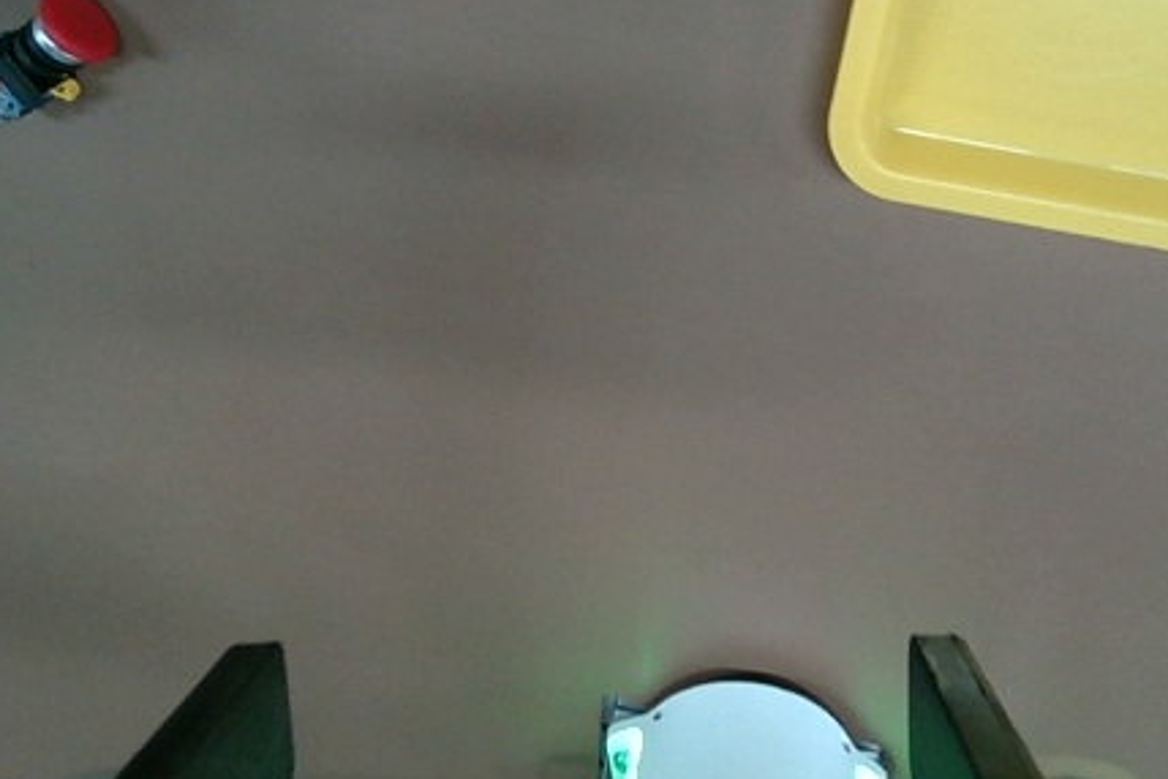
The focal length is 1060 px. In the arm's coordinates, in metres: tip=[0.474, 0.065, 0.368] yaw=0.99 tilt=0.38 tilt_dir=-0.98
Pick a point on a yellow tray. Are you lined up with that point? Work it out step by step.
Yellow tray: at (1098, 175)
Where the gripper would land: (757, 50)
Gap right in the picture: about 0.161 m
Gap up in the picture: about -0.054 m
Picture right, in the arm's axes = (cos(yaw), sin(yaw)) = (cos(0.99), sin(0.99)) = (0.549, 0.836)
Picture up, in the arm's axes = (-sin(yaw), cos(yaw)) = (-0.836, 0.549)
Move = gap right * picture right + gap up * picture up = 0.161 * (0.549, 0.836) + (-0.054) * (-0.836, 0.549) = (0.134, 0.105) m
Target = tip + move = (0.474, 0.065) + (0.134, 0.105) = (0.608, 0.170) m
Distance to move = sqrt(0.134^2 + 0.105^2) = 0.170 m
Lined up (within 0.02 m)? 0.170 >= 0.02, so no
